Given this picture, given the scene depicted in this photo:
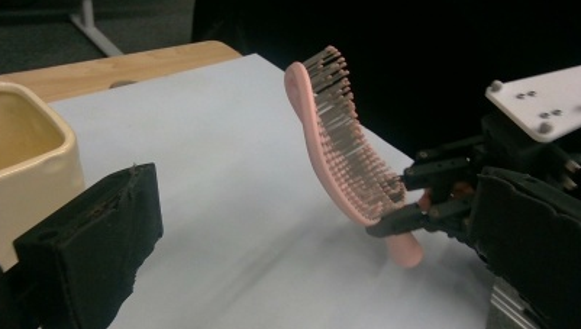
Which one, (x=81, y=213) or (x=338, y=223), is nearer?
(x=81, y=213)

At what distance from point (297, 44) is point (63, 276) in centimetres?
121.6

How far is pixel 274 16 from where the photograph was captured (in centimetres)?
123.2

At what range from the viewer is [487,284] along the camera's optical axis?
36.4 cm

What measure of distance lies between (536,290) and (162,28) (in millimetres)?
2097

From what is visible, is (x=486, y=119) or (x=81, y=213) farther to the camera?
(x=486, y=119)

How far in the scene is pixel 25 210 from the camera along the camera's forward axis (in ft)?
0.581

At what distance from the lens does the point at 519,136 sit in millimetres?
201

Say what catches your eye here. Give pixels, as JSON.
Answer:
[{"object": "brush", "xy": [333, 136]}, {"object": "cup", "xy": [22, 158]}]

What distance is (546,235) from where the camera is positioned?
6.8 cm

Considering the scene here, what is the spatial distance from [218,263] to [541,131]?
253 mm

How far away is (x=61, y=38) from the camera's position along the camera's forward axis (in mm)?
1440

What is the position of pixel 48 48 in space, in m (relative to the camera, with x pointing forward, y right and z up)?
(1.362, -1.070, 0.512)

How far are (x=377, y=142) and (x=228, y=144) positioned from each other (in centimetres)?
24.2

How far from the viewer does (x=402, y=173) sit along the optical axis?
1.525 feet

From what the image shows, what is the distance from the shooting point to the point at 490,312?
1.071ft

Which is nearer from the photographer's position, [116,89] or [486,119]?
[486,119]

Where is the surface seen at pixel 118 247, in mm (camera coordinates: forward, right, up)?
(69, -39, -19)
